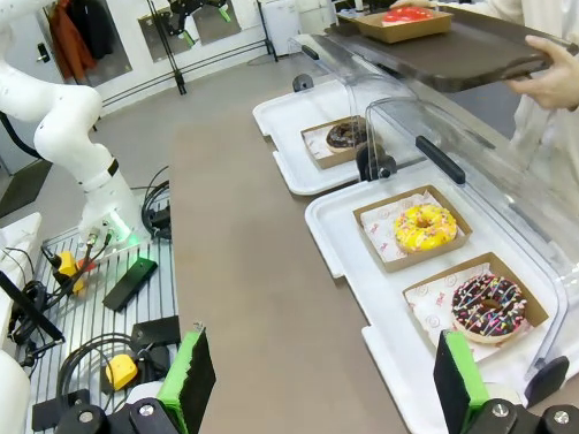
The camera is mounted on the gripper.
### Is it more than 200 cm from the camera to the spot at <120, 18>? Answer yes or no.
yes

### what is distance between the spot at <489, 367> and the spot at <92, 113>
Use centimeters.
96.2 cm

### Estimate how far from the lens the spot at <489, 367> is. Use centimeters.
41.1 cm

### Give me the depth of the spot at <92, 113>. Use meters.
0.915 m

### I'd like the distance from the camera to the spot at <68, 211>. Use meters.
2.757 m

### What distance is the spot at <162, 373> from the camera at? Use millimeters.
701 mm

